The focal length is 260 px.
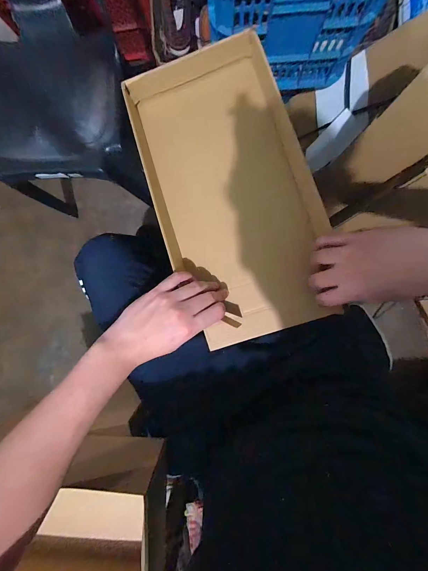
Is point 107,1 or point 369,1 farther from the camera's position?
point 107,1

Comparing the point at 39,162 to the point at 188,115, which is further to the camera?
the point at 39,162

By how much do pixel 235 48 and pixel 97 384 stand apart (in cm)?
50.0

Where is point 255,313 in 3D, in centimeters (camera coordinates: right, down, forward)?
(6.2, 4.3, 40.1)

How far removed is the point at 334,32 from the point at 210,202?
1.610 feet

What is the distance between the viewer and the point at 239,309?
0.399 m

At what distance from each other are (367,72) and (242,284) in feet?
2.189

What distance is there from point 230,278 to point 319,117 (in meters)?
0.668

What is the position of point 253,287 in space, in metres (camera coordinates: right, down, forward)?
(0.059, 0.002, 0.399)

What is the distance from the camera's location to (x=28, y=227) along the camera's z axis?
0.962m

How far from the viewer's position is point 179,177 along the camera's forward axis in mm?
421

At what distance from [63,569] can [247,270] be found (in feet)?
1.676

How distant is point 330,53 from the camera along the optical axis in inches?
22.78

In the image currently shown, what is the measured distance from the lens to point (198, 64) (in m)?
0.372

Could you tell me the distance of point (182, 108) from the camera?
393mm

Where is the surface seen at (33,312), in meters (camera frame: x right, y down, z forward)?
(-0.772, 0.115, 1.069)

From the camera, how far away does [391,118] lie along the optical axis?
17.62 inches

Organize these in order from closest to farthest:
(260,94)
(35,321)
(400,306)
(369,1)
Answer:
(260,94) < (369,1) < (400,306) < (35,321)

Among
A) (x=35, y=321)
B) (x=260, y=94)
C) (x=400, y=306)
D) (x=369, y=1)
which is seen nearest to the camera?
(x=260, y=94)

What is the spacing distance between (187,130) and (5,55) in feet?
1.782

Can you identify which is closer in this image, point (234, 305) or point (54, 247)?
point (234, 305)

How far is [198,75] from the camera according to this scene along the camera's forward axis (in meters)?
0.379

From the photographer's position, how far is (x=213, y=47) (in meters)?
0.363
